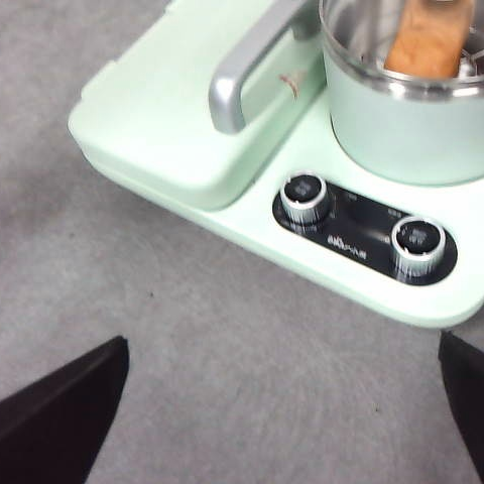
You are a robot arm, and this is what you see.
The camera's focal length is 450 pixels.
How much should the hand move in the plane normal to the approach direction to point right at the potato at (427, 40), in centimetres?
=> 9.1 cm right, then 8.6 cm up.
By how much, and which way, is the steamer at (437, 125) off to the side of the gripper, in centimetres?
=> 9.2 cm right.
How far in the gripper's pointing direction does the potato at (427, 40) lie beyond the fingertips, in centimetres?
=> 21.2 cm.
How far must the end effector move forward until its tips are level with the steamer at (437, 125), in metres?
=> 0.176 m.
